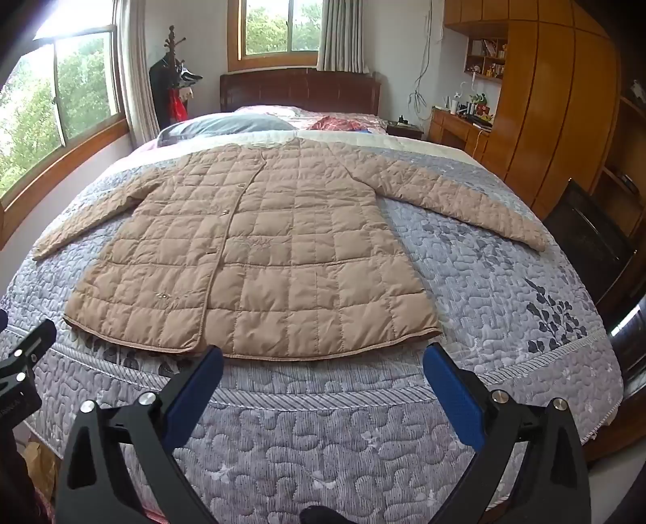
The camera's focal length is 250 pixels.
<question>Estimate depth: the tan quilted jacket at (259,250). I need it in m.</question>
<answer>That's 0.300 m.</answer>
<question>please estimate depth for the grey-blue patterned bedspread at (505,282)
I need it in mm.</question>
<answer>304 mm from the camera.</answer>
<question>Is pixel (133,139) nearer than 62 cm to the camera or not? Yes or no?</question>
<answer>No</answer>
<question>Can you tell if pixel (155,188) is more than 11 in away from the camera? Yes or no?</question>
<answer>Yes</answer>
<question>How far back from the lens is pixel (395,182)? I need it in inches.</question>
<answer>Close to 17.7 in.</answer>
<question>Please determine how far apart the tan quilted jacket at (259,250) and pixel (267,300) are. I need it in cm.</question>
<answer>Close to 7.8 cm.</answer>
